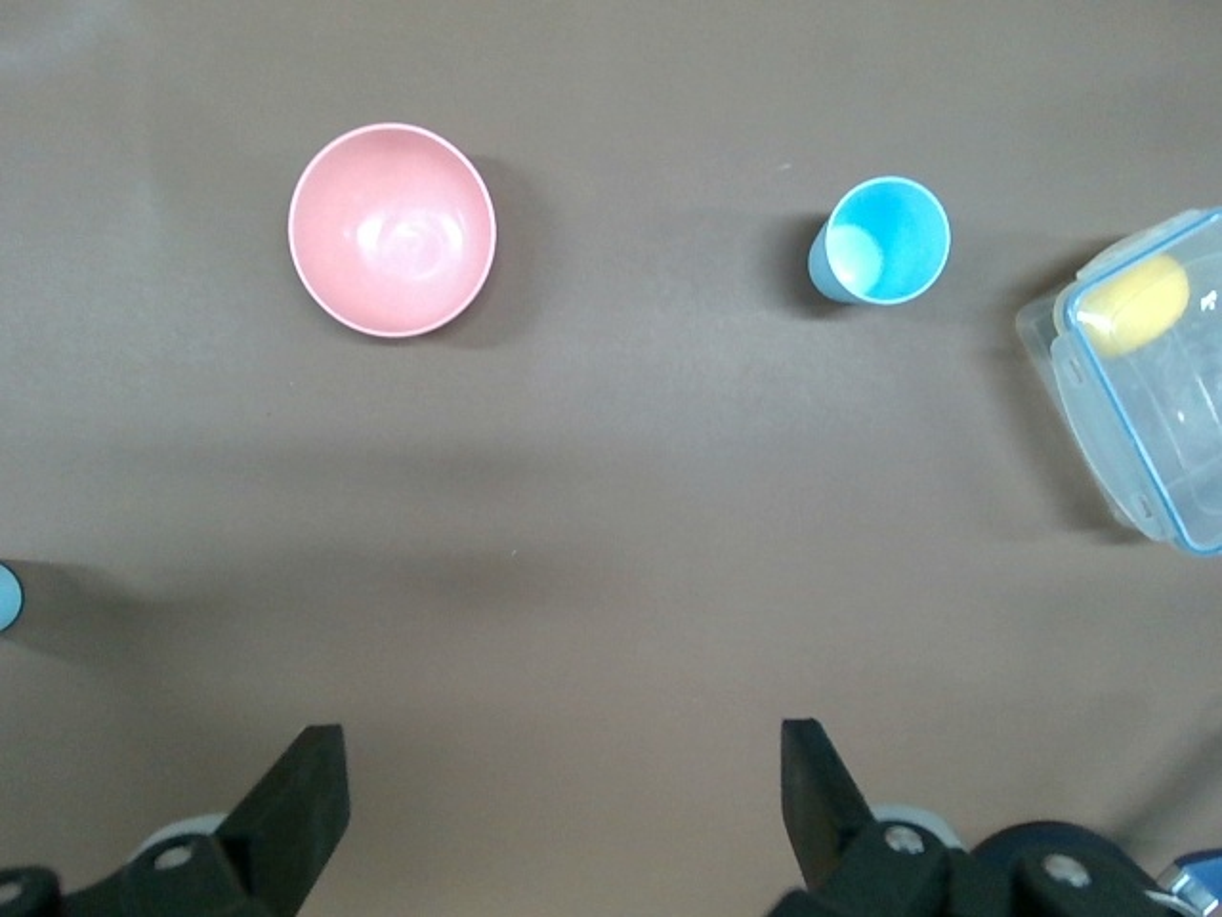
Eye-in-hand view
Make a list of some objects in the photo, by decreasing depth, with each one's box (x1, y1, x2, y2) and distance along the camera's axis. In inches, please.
blue cup: [0, 564, 23, 632]; 21.1 in
pink bowl: [288, 124, 496, 336]; 20.2 in
blue cup: [808, 176, 951, 306]; 20.1 in
clear plastic container: [1018, 208, 1222, 556]; 18.6 in
yellow lemon: [1077, 254, 1190, 357]; 18.3 in

